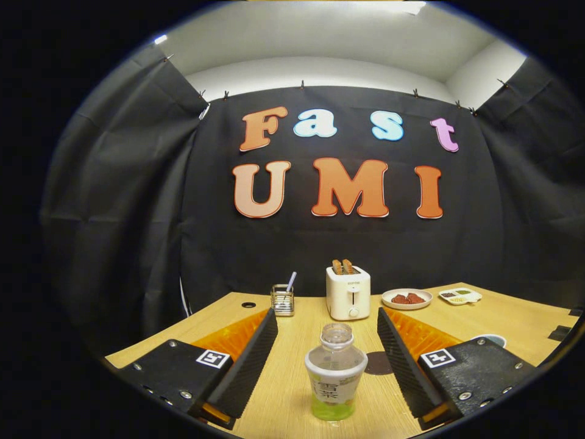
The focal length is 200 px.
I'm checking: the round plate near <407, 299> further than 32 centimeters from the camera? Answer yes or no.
yes

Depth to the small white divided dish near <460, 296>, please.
roughly 47.3 centimeters

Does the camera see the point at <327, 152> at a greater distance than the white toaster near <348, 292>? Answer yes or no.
yes

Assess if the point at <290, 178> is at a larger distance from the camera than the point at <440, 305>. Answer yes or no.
yes

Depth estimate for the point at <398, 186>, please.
roughly 81.2 centimeters

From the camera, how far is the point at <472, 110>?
roughly 82.7 centimeters

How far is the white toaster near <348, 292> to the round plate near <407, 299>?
roughly 26.2 centimeters

